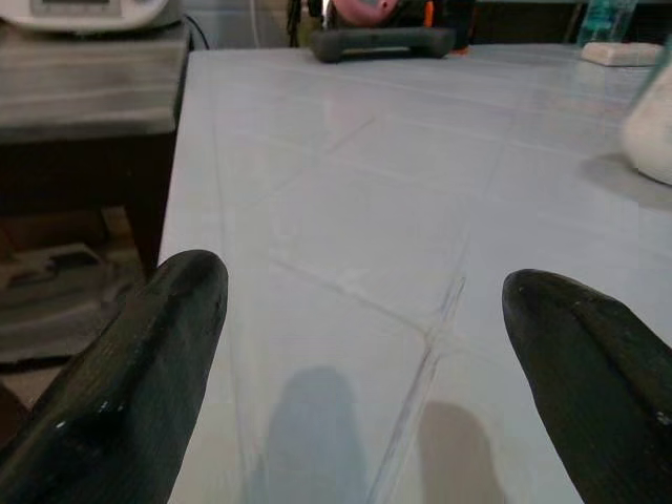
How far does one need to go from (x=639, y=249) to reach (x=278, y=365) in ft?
0.602

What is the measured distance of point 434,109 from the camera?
39.6cm

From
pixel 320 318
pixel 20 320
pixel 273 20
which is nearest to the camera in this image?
pixel 320 318

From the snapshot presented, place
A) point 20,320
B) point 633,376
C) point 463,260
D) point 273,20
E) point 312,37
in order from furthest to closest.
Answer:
point 273,20 → point 20,320 → point 312,37 → point 463,260 → point 633,376

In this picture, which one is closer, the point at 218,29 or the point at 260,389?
the point at 260,389

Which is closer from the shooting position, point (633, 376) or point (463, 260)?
point (633, 376)

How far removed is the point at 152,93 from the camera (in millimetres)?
417

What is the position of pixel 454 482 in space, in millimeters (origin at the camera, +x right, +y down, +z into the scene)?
(30, 61, 112)

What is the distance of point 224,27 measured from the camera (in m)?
0.955

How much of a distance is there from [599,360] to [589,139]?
33.2cm

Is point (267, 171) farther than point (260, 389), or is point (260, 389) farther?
point (267, 171)

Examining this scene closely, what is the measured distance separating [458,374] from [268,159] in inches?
7.88

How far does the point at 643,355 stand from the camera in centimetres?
6.5

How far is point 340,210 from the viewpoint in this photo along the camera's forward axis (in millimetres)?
231

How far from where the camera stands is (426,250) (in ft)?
0.660

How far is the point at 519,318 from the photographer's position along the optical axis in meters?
0.095

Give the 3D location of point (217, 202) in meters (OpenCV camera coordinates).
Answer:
(-0.067, -0.027, 0.236)

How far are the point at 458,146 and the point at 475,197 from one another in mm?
83

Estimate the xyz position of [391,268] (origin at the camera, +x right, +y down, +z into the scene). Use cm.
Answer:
(2.3, 0.8, 18.9)

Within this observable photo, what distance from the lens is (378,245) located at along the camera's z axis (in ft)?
0.669

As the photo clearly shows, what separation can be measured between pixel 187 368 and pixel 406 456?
0.237 feet

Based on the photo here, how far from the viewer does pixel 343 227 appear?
21.7 centimetres

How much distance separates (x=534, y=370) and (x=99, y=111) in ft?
1.307
